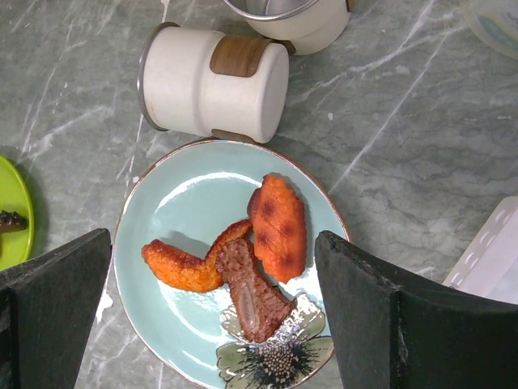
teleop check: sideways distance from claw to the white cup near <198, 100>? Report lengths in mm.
left: 12 mm
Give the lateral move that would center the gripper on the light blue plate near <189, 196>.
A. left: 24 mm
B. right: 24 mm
A.
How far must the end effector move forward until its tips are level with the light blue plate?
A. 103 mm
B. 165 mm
A.
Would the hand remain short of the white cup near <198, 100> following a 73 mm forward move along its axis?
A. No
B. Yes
B.
